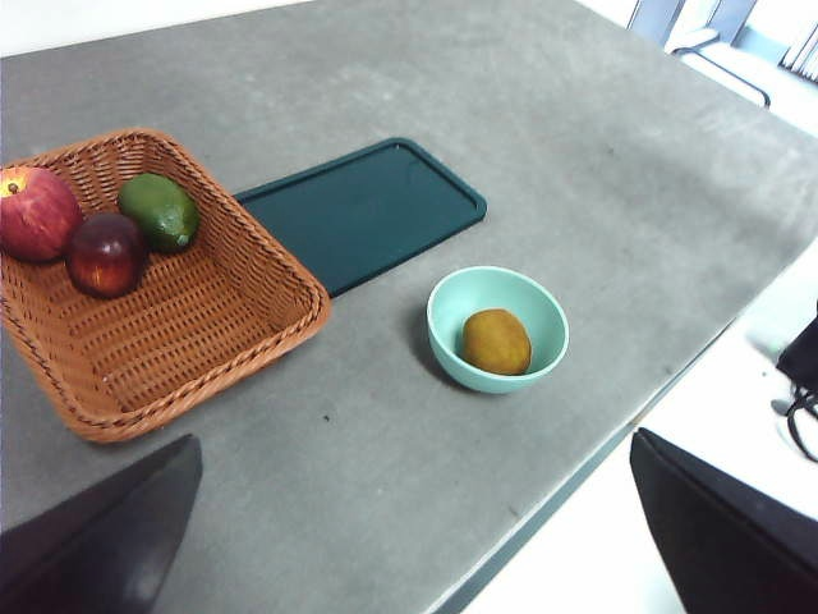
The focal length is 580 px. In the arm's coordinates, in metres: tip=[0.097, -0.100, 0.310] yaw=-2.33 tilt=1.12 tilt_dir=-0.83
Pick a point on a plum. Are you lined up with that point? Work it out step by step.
Plum: at (106, 253)
Spot straight below the gripper: below the picture
Error right in the picture ≈ -0.212 m
Error up in the picture ≈ 0.279 m
Picture right, in the arm's axes = (cos(yaw), sin(yaw)) = (cos(-2.33), sin(-2.33)) = (-0.688, -0.725)
Picture up, in the arm's axes = (-sin(yaw), cos(yaw)) = (0.725, -0.688)
Move = error right · picture right + error up · picture up = -0.212 · (-0.688, -0.725) + 0.279 · (0.725, -0.688) = (0.348, -0.038) m
Target = tip + move = (0.097, -0.100) + (0.348, -0.038) = (0.445, -0.138) m
Distance to move = √(0.348² + (-0.038)²) = 0.350 m
Lined up (within 0.02 m)? 0.350 ≥ 0.02, so no
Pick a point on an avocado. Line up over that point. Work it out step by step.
Avocado: at (160, 211)
Spot straight below the gripper: below the picture
Error right in the picture ≈ -0.189 m
Error up in the picture ≈ 0.335 m
Picture right, in the arm's axes = (cos(yaw), sin(yaw)) = (cos(-2.33), sin(-2.33)) = (-0.688, -0.725)
Picture up, in the arm's axes = (-sin(yaw), cos(yaw)) = (0.725, -0.688)
Move = error right · picture right + error up · picture up = -0.189 · (-0.688, -0.725) + 0.335 · (0.725, -0.688) = (0.373, -0.093) m
Target = tip + move = (0.097, -0.100) + (0.373, -0.093) = (0.470, -0.193) m
Distance to move = √(0.373² + (-0.093)²) = 0.384 m
Lined up before the move (within 0.02 m)? 0.384 ≥ 0.02, so no
